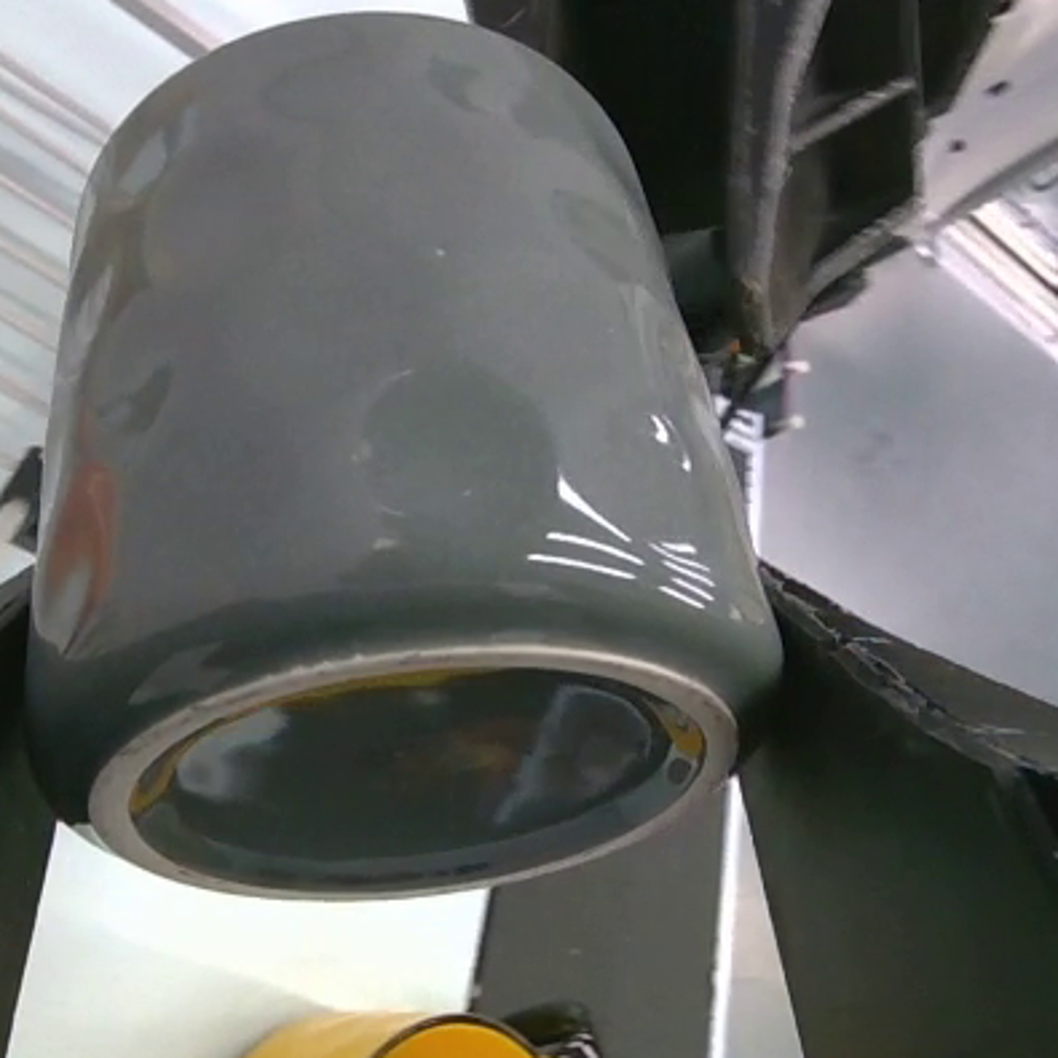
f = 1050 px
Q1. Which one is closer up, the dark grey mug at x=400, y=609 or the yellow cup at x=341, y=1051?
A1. the dark grey mug

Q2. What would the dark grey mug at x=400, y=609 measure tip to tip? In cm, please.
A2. Approximately 11.0 centimetres.

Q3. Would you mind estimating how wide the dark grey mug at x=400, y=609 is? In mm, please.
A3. 74 millimetres, roughly.

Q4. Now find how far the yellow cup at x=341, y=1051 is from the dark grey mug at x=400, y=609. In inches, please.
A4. Somewhere around 10.2 inches.

